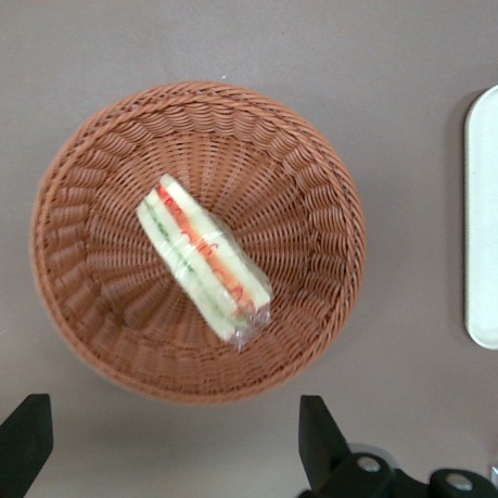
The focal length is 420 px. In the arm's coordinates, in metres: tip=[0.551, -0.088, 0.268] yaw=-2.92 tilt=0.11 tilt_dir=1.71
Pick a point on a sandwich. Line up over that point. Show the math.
Sandwich: pixel (203, 260)
Spot straight below the gripper: (195, 275)
Gap right in the image ≈ 0.007 m
Gap up in the image ≈ 0.011 m
Image right, in the arm's axes = (cos(yaw), sin(yaw)) = (cos(-2.92), sin(-2.92)) = (-0.976, -0.220)
Image up, in the arm's axes = (-sin(yaw), cos(yaw)) = (0.220, -0.976)
Move = gap right · image right + gap up · image up = 0.007 · (-0.976, -0.220) + 0.011 · (0.220, -0.976) = (-0.004, -0.012) m
Goal = tip + move = (0.551, -0.088) + (-0.004, -0.012) = (0.547, -0.100) m
Distance to move = √((-0.004)² + (-0.012)²) = 0.013 m
Already lined up (within 0.02 m)? 0.013 < 0.02, so yes
